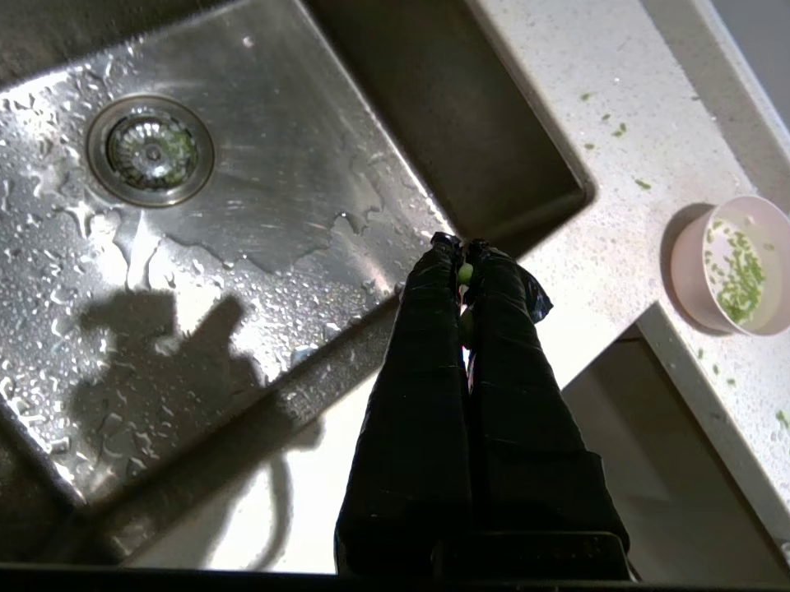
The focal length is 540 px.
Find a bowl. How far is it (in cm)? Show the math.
Position in the image: (740, 264)
Edge pixels: (738, 196), (738, 332)
Span in pixels = 332 - 196 = 136 px
Actual span ≈ 11.7 cm
Distance from the camera = focal length × actual span / span in pixels = 540 × 11.7 / 136 = 46.5 cm
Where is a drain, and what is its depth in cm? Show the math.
Position in the image: (147, 136)
Edge pixels: (150, 96), (150, 205)
Span in pixels = 205 - 96 = 109 px
Actual span ≈ 11.6 cm
Distance from the camera = focal length × actual span / span in pixels = 540 × 11.6 / 109 = 57.5 cm
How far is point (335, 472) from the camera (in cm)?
34.3
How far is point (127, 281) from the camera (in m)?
0.524
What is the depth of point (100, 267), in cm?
51.6
